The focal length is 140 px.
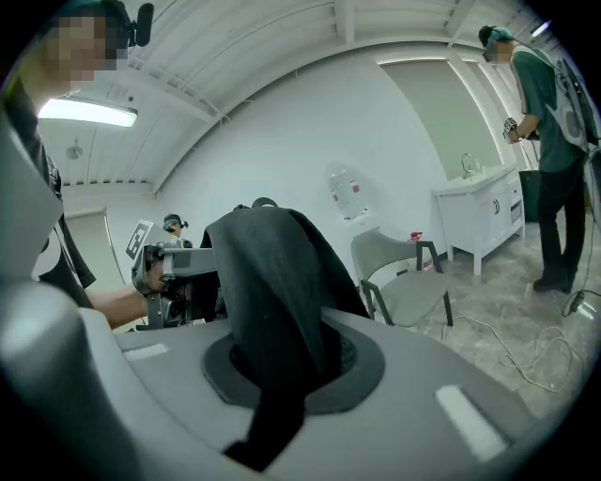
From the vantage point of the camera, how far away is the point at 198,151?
1.768 meters

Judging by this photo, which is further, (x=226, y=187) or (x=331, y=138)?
(x=226, y=187)

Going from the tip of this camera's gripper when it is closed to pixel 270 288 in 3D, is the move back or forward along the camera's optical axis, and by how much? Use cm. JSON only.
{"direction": "back", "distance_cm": 2.2}

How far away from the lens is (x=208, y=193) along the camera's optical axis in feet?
6.115

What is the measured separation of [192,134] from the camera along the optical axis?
1575 millimetres

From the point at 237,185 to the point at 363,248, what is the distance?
65.66 inches

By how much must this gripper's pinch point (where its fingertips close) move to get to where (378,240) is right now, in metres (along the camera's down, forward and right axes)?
(-0.039, 0.871, 0.602)

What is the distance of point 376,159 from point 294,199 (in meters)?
0.999

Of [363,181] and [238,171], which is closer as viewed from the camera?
[363,181]

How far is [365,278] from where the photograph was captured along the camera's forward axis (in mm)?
860

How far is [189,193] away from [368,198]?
264.2 centimetres

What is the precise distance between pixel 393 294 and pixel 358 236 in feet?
1.552

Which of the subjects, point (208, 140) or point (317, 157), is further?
point (208, 140)

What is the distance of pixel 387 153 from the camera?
4.089 ft

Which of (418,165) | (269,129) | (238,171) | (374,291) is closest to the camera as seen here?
(374,291)

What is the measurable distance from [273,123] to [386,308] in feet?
6.913

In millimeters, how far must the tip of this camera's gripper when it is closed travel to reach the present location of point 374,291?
722

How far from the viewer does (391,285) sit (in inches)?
35.09

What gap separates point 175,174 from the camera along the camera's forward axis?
6.497 ft

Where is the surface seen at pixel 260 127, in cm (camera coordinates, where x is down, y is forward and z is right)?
(-138.0, 147.8, -47.6)

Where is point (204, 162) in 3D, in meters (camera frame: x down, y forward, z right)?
(-1.157, 1.778, -1.436)

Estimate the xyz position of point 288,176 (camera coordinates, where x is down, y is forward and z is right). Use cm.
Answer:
(-70.3, 153.4, -11.5)

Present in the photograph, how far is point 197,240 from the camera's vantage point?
212.1 centimetres

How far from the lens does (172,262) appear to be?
12.4 centimetres

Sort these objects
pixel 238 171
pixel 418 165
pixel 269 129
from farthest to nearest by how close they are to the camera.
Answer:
pixel 238 171, pixel 269 129, pixel 418 165

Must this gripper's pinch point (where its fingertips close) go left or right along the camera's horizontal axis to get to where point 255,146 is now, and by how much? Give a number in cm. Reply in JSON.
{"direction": "left", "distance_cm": 52.5}

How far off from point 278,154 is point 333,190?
79.4cm
